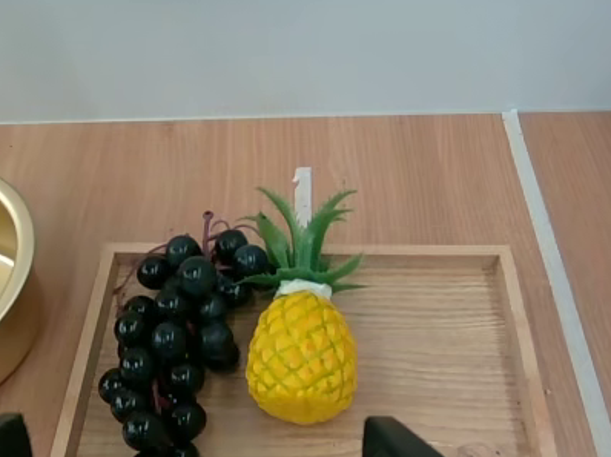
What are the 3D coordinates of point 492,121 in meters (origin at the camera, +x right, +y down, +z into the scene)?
(0.146, -0.083, 0.488)

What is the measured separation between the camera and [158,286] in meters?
0.347

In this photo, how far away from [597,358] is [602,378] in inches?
0.51

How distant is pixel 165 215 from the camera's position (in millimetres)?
433

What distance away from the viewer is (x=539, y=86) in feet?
1.567

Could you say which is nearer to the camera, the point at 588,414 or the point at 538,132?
the point at 588,414

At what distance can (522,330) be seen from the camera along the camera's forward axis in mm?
341

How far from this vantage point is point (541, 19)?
0.433 m

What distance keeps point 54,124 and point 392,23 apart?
0.937 feet

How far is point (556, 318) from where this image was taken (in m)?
0.374

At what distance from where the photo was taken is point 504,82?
47.3 centimetres

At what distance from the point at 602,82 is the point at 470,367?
0.264 meters

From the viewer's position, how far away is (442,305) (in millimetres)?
370

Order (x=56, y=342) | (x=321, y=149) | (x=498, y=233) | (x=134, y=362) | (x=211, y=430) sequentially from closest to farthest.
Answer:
1. (x=134, y=362)
2. (x=211, y=430)
3. (x=56, y=342)
4. (x=498, y=233)
5. (x=321, y=149)

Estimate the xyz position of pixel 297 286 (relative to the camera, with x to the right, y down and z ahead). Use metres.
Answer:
(-0.005, 0.031, 0.320)

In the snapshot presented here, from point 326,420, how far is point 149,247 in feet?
0.523

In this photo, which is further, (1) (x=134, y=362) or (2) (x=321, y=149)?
(2) (x=321, y=149)

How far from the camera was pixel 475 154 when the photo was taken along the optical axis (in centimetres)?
46.6

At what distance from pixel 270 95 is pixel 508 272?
23.2cm

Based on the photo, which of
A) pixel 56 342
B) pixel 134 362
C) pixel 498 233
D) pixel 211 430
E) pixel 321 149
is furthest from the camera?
pixel 321 149

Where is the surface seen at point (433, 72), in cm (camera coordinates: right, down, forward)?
(9.6, -11.6, 46.7)

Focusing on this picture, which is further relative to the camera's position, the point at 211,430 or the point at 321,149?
the point at 321,149

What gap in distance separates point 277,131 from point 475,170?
156 millimetres
